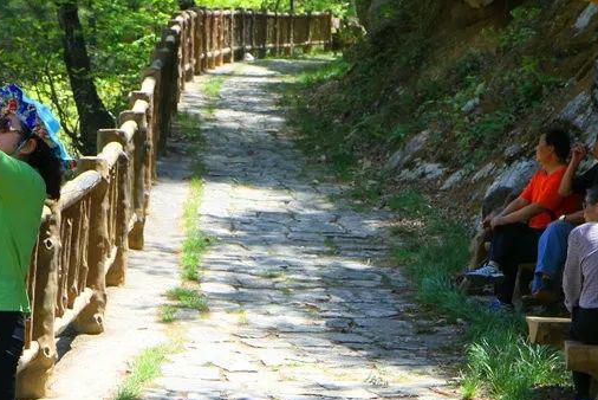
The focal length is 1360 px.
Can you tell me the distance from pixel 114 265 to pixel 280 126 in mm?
12233

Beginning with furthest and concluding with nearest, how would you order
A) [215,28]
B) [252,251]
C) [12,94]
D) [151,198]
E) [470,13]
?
[215,28] > [470,13] > [151,198] > [252,251] > [12,94]

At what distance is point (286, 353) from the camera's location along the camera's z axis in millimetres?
9394

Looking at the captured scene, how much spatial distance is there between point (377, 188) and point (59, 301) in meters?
8.49

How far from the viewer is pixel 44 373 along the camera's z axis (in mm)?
7979

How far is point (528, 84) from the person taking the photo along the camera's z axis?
1621 centimetres

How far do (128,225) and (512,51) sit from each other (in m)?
7.27

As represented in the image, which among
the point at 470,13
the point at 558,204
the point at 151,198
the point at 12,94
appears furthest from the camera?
the point at 470,13

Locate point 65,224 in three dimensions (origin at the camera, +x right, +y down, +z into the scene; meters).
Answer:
(-1.56, 0.16, 9.12)

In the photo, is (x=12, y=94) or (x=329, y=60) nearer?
(x=12, y=94)

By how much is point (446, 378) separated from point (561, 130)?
2.59m

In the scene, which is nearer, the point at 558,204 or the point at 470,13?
the point at 558,204

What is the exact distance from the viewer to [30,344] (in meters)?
7.85

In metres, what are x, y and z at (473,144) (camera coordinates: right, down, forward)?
(2.10, -0.66, 16.26)

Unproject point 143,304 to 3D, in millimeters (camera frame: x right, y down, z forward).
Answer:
(-1243, 838, 10882)

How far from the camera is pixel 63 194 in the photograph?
8886 mm

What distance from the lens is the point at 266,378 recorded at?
343 inches

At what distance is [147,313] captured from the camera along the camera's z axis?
1059 centimetres

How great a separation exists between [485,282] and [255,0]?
45.2 metres

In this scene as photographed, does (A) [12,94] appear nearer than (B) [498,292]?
Yes

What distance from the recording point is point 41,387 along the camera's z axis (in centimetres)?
796

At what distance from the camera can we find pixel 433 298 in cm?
1085

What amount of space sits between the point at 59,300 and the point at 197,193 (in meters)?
7.49
